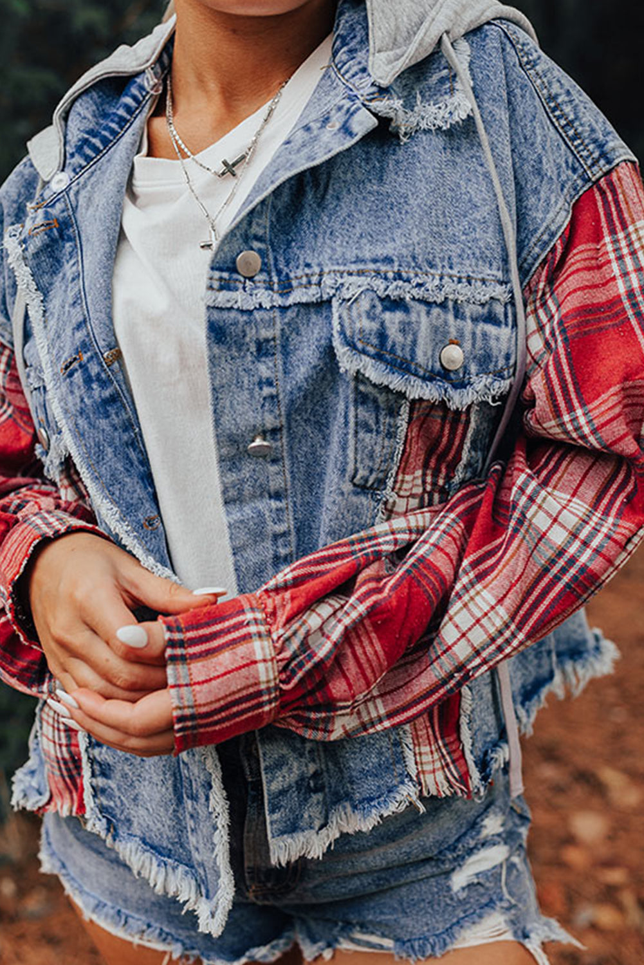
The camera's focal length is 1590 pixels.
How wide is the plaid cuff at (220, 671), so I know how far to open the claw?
0.095 m.

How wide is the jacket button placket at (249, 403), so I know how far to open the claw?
0.045 m.

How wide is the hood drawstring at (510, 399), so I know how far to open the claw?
0.009 m.

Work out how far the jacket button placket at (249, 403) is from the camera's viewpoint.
1.125 m.

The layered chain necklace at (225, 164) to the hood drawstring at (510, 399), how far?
0.270 m.

